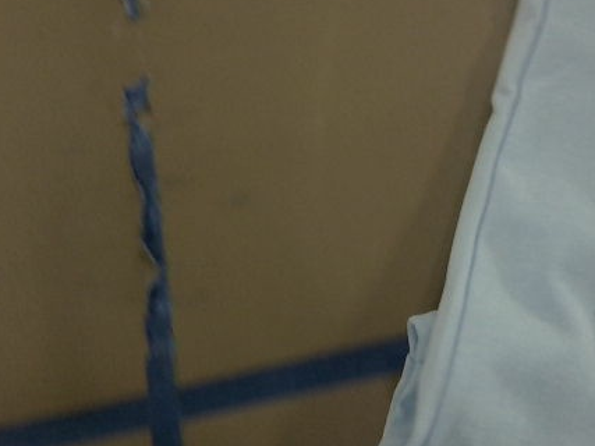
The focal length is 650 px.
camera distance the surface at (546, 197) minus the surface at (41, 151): -35 millimetres
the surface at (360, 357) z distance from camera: 197 millimetres
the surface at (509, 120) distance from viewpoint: 221 millimetres
